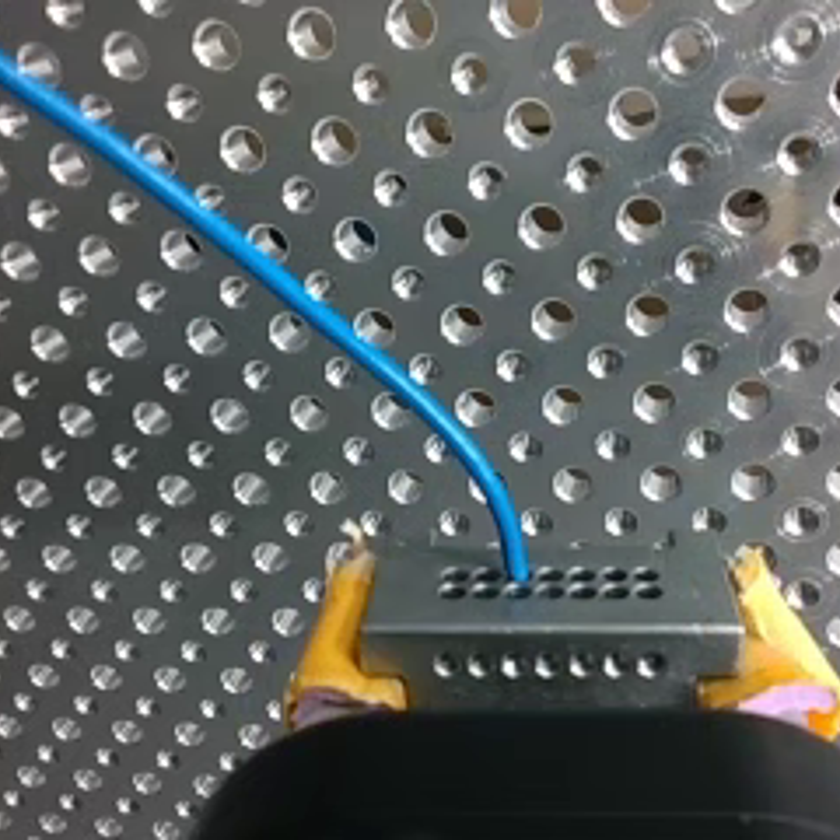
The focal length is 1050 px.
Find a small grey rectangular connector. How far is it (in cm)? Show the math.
Pixel: (596, 638)
Edge pixels: (365, 627), (740, 632)
Apparent size = √((740 - 365)² + (632 - 627)²) = 375 px
Actual size ≈ 4.0 cm
Depth = focal length · actual size / apparent size = 1050 · 4.0 / 375 = 11.2 cm
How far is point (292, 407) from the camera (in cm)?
24.4
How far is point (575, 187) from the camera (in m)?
0.21
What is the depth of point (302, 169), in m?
0.22
